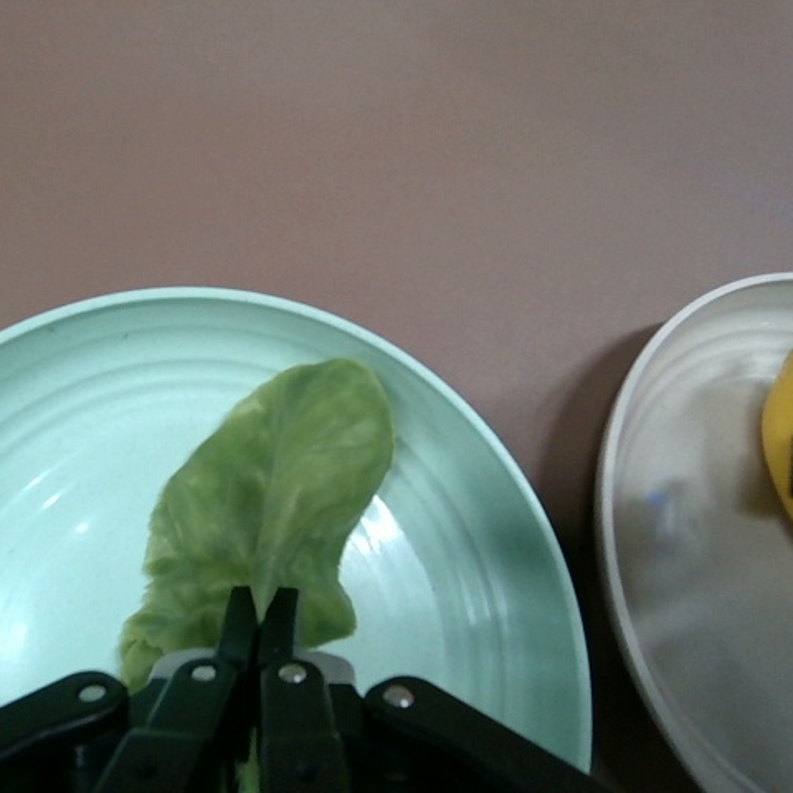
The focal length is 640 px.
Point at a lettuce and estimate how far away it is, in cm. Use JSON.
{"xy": [260, 511], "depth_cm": 16.4}
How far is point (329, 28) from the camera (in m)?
0.254
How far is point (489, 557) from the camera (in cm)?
18.1
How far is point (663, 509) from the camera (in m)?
0.208
